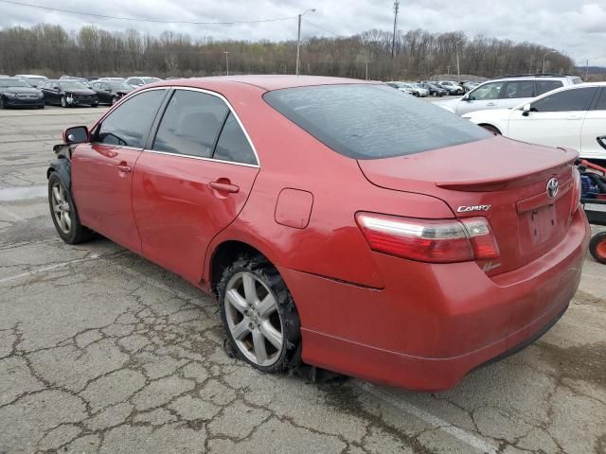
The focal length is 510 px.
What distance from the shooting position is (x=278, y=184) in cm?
252

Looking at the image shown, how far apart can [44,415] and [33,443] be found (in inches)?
7.9

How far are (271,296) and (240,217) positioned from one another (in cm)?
44

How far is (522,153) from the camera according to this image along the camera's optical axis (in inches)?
105

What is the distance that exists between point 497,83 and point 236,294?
12055 mm

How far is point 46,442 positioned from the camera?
7.72ft

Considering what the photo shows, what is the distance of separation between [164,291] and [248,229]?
66.3 inches

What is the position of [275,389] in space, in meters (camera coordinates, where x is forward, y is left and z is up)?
(2.75, 0.15, -0.88)

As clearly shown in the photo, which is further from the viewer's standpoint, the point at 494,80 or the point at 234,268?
the point at 494,80

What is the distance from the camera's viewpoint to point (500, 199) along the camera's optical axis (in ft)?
7.10

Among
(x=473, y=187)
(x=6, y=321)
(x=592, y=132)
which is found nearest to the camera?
(x=473, y=187)

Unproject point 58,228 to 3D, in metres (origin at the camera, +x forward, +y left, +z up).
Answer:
(5.20, 2.50, -0.01)

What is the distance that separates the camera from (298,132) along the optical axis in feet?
8.52

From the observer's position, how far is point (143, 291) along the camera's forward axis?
4.00 meters

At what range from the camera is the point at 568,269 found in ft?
8.29

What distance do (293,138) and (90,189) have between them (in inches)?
94.3

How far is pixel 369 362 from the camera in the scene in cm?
225

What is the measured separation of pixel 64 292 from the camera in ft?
13.1

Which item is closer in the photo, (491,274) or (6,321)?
(491,274)

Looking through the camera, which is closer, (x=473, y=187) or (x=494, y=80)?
(x=473, y=187)

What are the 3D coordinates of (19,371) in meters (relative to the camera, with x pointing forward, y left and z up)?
(2.93, 1.63, -0.83)

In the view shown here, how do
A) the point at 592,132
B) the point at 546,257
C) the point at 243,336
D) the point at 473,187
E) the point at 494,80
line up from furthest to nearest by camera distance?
the point at 494,80
the point at 592,132
the point at 243,336
the point at 546,257
the point at 473,187

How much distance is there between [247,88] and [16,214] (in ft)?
15.3
